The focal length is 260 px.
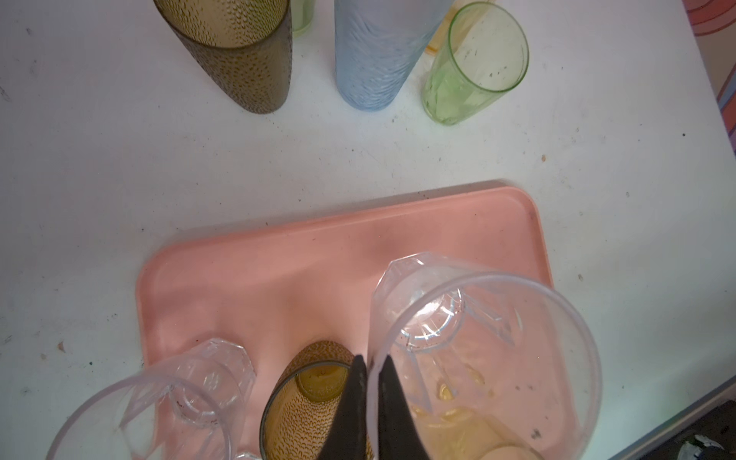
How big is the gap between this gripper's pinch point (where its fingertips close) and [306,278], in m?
0.15

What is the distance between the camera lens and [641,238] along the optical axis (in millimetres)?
321

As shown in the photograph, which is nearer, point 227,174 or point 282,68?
point 282,68

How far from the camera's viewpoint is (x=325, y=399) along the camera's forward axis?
228 millimetres

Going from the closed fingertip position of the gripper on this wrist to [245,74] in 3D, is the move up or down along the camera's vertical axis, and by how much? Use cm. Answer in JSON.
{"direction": "up", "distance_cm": 14.7}

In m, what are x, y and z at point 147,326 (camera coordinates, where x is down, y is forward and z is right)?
(0.075, 0.206, -0.178)

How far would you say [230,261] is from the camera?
0.23 metres

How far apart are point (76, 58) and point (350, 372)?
332 millimetres

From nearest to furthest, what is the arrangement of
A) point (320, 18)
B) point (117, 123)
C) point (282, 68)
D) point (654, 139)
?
point (282, 68), point (117, 123), point (320, 18), point (654, 139)

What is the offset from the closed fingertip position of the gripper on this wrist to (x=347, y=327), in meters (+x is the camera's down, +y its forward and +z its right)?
(0.038, 0.147, -0.020)

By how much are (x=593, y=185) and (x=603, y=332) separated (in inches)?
6.39

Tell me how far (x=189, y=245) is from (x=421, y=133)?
0.24 meters

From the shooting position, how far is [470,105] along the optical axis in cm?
22.9

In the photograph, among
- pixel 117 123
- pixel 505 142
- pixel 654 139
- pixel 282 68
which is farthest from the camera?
pixel 654 139

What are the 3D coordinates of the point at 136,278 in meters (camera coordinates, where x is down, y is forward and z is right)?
(0.041, 0.215, -0.195)

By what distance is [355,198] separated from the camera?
256mm

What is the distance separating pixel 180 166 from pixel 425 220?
0.762 ft

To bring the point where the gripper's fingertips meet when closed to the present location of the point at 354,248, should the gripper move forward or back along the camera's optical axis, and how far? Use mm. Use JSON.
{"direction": "forward", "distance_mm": 154}

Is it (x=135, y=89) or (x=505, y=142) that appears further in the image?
(x=505, y=142)

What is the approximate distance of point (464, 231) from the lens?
0.27m

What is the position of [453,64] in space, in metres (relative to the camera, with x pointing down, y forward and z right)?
(-0.119, 0.203, 0.066)

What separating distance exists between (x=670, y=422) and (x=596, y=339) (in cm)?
13.2

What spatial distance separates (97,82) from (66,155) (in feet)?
0.21

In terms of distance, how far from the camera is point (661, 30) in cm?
36.1

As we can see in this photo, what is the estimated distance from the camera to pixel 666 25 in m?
0.36

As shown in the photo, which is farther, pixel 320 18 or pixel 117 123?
pixel 320 18

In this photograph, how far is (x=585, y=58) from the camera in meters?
0.33
